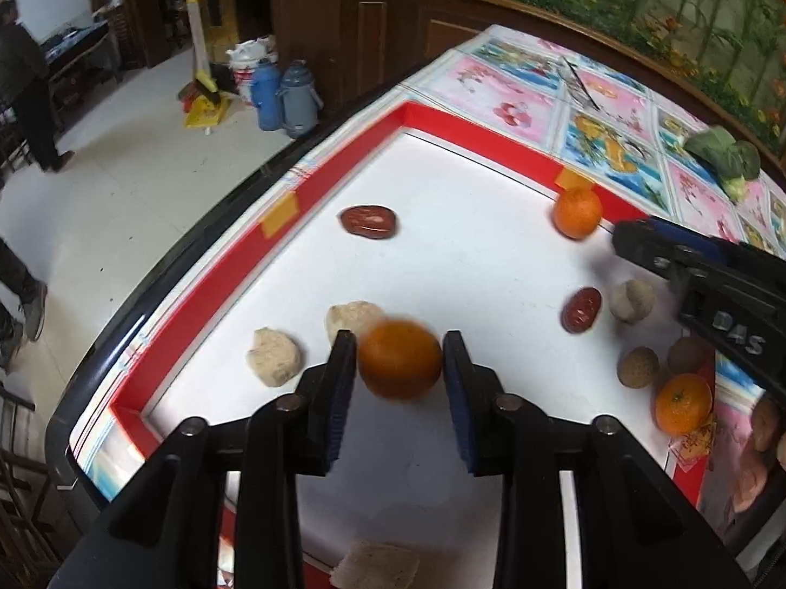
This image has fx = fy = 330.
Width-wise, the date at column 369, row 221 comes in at 1.7 cm.
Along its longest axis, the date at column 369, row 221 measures 3.0 cm.
